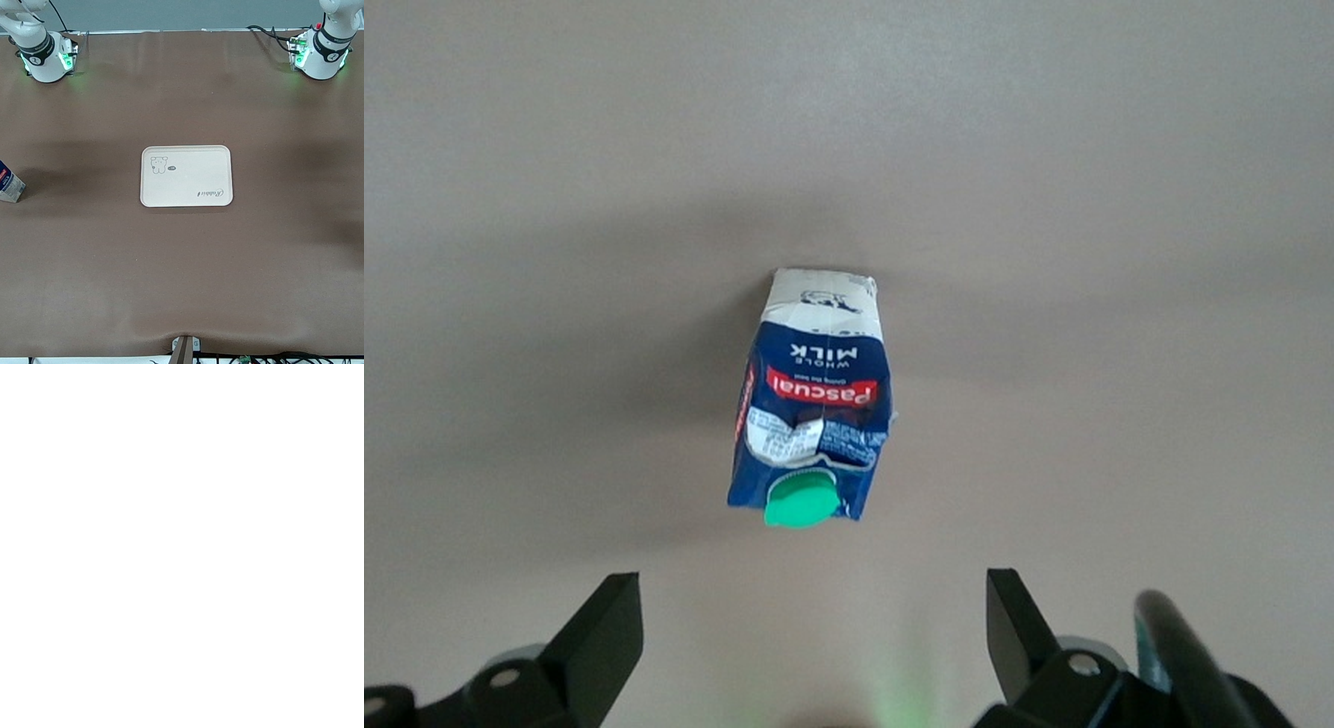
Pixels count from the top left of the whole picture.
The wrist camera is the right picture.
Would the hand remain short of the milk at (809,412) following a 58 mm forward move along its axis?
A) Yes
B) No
A)
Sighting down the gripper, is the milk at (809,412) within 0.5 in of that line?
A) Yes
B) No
B)
